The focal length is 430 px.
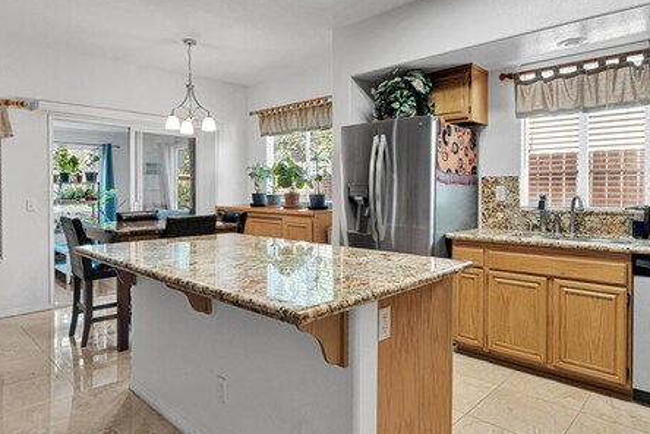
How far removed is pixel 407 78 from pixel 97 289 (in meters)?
4.67

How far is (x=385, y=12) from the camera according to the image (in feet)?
11.3

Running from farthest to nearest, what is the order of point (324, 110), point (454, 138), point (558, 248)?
point (324, 110) > point (454, 138) > point (558, 248)

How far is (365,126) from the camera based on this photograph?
11.5ft

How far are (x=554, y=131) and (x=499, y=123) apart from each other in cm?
43

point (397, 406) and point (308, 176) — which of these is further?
point (308, 176)

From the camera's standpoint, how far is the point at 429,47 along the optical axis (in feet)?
10.3

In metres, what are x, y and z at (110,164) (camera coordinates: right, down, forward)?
(-3.29, -0.82, 6.82)

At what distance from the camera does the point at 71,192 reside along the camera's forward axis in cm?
646

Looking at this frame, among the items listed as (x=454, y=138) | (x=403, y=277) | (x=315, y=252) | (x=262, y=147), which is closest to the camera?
(x=403, y=277)

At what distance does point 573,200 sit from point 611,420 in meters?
1.43

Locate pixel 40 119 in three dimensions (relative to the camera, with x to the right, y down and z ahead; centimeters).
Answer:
(-290, -100, 453)

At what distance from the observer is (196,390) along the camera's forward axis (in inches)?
87.4

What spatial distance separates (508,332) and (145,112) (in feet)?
15.0

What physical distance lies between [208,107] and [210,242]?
3.74 meters

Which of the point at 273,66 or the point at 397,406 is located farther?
the point at 273,66

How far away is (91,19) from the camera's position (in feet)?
12.5

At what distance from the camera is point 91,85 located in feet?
15.8

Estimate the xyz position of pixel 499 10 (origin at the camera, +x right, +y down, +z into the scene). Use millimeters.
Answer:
(1166, -1369, 2756)

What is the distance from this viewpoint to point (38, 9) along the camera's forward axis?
362 cm

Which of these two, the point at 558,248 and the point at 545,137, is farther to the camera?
the point at 545,137

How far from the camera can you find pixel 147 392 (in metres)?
2.64

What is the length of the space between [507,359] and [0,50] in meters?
5.27
